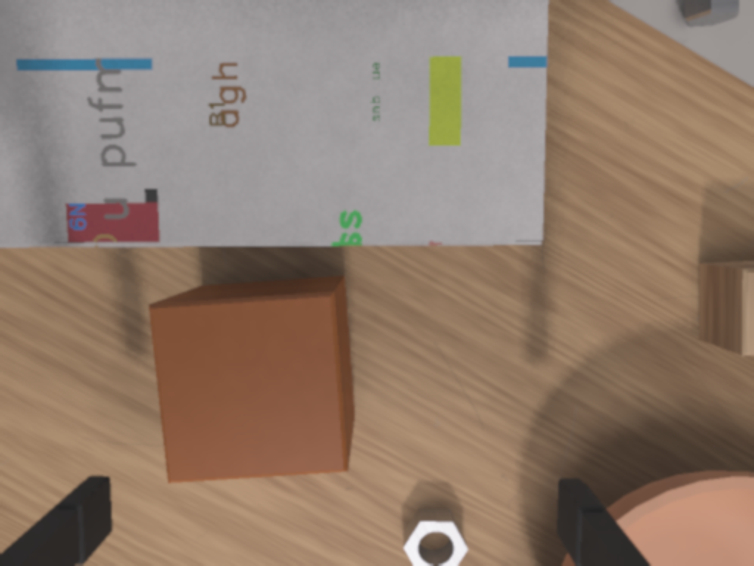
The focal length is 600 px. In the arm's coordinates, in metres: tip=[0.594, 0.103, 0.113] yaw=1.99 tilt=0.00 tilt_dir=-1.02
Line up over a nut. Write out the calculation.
Nut: at (427, 523)
Spot straight below the gripper: (343, 451)
Offset right in the image ≈ 0.025 m
Offset up in the image ≈ -0.019 m
Image right, in the arm's axes = (cos(yaw), sin(yaw)) = (cos(1.99), sin(1.99)) = (-0.407, 0.913)
Image up, in the arm's axes = (-sin(yaw), cos(yaw)) = (-0.913, -0.407)
Move = offset right × image right + offset up × image up = 0.025 × (-0.407, 0.913) + (-0.019) × (-0.913, -0.407) = (0.007, 0.031) m
Target = tip + move = (0.594, 0.103) + (0.007, 0.031) = (0.601, 0.134) m
Length of the move = √(0.007² + 0.031²) = 0.032 m
Lined up before the move (within 0.02 m)? 0.032 ≥ 0.02, so no
